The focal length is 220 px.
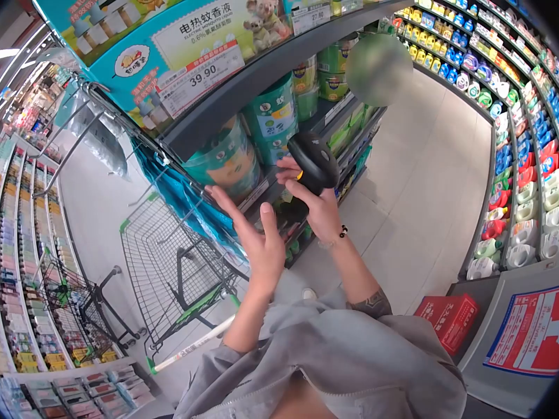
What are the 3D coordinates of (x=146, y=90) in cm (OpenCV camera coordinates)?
(-11.6, -10.7, 14.3)

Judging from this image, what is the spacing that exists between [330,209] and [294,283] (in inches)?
49.45

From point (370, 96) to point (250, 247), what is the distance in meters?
0.854

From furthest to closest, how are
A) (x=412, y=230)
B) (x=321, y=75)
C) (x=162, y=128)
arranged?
1. (x=412, y=230)
2. (x=321, y=75)
3. (x=162, y=128)

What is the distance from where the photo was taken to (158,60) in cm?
13.1

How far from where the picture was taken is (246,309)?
345 millimetres

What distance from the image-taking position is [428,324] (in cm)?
31.0

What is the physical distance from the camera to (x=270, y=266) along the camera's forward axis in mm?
308

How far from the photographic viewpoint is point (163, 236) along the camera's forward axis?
4.208ft

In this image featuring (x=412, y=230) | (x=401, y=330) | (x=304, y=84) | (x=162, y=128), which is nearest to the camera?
(x=162, y=128)

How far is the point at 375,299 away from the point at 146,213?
127.7 centimetres

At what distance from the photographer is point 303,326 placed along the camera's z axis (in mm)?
418

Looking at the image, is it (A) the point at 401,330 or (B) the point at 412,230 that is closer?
(A) the point at 401,330

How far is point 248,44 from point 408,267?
179.3cm

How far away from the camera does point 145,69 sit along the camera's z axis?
0.128m

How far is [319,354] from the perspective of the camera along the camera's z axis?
29.7cm

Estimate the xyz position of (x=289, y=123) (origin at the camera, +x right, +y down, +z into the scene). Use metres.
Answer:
(0.021, -0.168, 0.399)

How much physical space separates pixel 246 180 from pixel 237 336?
0.294 meters

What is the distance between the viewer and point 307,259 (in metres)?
1.429

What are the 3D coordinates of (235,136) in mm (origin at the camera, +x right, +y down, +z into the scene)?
(-64, -110, 307)

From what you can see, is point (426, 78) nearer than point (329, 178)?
No

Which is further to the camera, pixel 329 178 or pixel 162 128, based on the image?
pixel 329 178

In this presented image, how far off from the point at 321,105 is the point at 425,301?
5.417 feet
